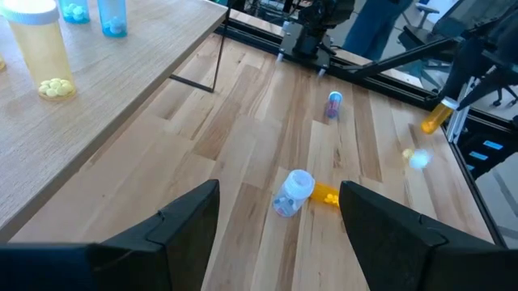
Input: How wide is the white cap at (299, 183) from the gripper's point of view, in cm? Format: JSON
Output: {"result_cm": 3.5}
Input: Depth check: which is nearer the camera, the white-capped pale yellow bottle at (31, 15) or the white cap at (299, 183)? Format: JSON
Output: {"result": "white-capped pale yellow bottle"}
